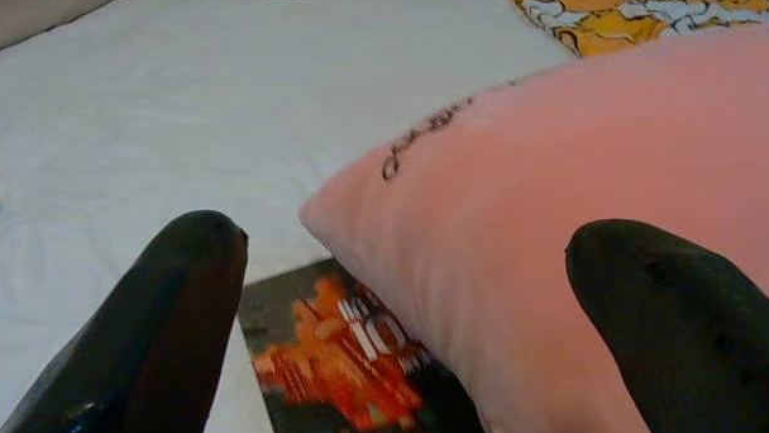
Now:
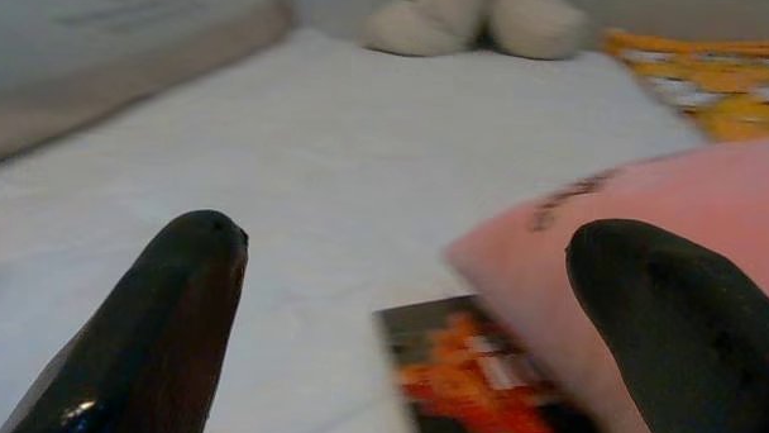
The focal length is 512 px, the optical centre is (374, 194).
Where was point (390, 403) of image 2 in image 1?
[246, 396]
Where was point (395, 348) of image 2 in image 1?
[255, 330]
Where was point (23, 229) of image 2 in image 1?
out of view
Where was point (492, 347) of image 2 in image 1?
[360, 312]
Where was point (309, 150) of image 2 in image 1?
[162, 110]
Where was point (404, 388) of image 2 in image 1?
[262, 376]
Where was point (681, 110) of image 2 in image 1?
[552, 32]
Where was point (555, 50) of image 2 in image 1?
out of view
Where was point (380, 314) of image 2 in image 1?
hidden
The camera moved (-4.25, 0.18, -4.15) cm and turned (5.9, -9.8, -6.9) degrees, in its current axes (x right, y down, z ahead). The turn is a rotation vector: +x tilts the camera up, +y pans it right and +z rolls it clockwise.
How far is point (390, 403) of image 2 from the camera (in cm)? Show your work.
In image 1: (246, 396)
Lens distortion: small
With the camera's turn undone = (246, 396) rotated by (-5.9, 9.8, 6.9) degrees = (306, 440)
Disparity in x = 306 - 390 = -84 px
Pixels from centre = 306 - 374 = -68 px
Depth = (focal length * move right - pixels from centre * move ahead) / disparity = (512 * (-4.25) - (-68) * (-4.15)) / (-84) = (-2176 - 282.2) / (-84) = -2458.2 / (-84) = 29.3 cm
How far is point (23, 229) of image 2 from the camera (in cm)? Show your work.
In image 1: out of view, so can't triangulate
Depth: about 45.3 cm
